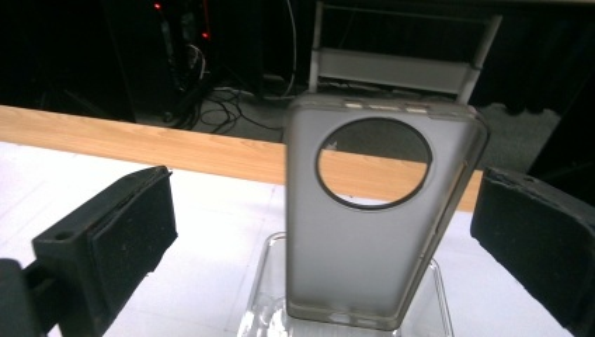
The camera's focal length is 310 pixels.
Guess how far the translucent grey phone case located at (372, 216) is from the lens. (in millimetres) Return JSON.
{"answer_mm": 157}
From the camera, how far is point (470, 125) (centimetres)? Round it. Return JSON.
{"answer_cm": 12}
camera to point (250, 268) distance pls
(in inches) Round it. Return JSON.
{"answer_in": 10}
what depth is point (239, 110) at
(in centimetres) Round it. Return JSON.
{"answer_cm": 180}
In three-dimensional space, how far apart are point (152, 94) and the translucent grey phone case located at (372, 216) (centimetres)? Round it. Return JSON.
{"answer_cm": 163}
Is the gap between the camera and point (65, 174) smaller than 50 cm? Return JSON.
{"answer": true}
